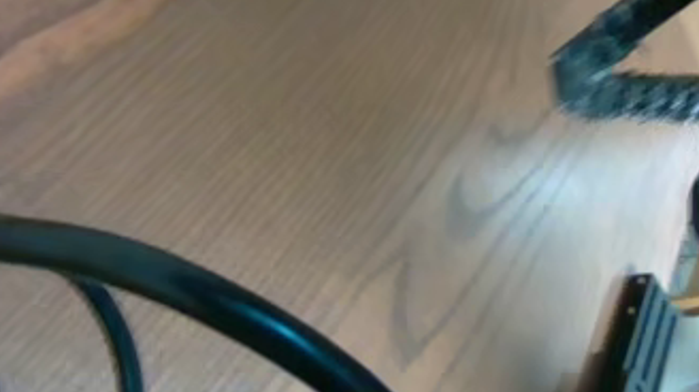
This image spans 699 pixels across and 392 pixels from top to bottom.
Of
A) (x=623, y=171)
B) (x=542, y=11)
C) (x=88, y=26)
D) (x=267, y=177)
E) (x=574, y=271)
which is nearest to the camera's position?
(x=88, y=26)

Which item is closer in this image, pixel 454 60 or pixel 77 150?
pixel 77 150

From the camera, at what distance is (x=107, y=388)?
0.959 feet

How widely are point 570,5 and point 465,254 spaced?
0.282 metres

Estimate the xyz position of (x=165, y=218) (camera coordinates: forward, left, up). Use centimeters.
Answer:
(32.1, 7.8, -1.0)

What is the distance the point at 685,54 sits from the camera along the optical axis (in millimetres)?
746

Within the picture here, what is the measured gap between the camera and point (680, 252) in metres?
0.657

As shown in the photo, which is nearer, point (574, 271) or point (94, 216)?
point (94, 216)

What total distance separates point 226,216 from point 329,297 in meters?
0.069

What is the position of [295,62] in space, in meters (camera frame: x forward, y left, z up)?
(0.383, 0.027, 0.071)

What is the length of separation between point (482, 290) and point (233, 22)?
8.75 inches

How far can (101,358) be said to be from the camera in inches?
11.54

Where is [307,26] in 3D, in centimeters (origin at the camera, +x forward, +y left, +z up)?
(39.3, 2.1, 9.3)

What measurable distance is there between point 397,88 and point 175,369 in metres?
0.210

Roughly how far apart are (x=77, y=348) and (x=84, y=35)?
0.128 metres

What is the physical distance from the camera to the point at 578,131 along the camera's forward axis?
0.562 metres

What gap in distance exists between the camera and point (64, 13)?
31.0cm

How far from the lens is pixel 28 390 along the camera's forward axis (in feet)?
0.901

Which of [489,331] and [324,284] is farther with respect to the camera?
[489,331]

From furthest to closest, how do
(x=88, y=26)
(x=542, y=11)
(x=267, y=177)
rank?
(x=542, y=11)
(x=267, y=177)
(x=88, y=26)

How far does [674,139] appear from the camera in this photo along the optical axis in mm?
691

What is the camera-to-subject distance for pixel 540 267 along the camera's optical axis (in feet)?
1.619

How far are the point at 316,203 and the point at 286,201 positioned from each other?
0.060 ft
